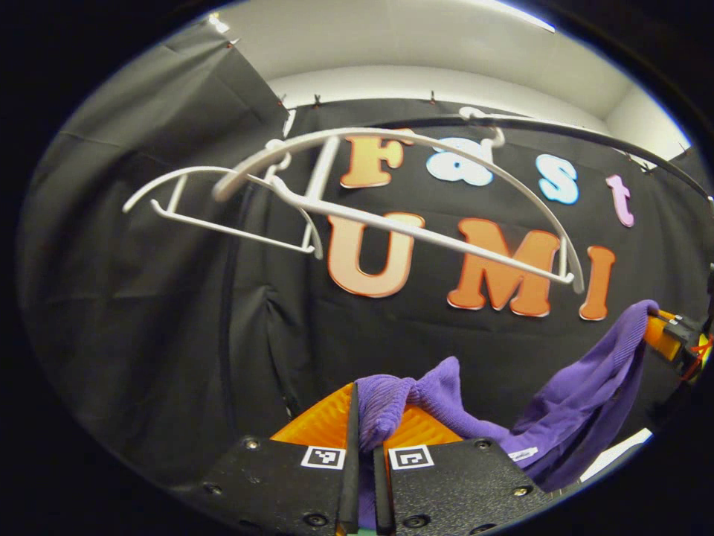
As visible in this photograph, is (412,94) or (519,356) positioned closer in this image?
(519,356)

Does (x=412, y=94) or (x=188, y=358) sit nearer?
(x=188, y=358)

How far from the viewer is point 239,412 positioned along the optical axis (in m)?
0.599

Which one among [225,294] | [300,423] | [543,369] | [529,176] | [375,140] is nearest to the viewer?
[300,423]

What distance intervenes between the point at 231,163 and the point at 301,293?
600 millimetres

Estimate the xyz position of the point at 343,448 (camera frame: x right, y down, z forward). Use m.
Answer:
(-0.006, 0.077, 0.065)

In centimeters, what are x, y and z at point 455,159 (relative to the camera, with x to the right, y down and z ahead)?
(32.6, -41.7, 67.6)

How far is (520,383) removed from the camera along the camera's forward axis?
537 mm

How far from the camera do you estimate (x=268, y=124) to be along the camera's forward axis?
0.815 meters

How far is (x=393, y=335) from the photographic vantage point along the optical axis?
697 mm

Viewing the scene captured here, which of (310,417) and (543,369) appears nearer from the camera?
(310,417)

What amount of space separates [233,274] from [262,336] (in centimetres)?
55.1

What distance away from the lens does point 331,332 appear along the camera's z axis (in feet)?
2.552

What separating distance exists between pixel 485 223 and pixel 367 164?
46.2 cm

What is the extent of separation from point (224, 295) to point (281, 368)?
2.020 ft

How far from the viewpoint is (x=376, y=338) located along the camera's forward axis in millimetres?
716

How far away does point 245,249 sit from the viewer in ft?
2.605

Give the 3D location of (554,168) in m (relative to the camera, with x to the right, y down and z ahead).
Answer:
(0.706, -0.418, 0.563)

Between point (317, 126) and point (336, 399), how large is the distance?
1.136m

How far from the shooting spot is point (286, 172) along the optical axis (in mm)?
882

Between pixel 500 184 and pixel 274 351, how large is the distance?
1053mm

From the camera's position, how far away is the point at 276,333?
2.751 feet

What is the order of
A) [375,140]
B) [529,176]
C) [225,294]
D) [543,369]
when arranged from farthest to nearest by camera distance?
[375,140] > [529,176] > [543,369] > [225,294]
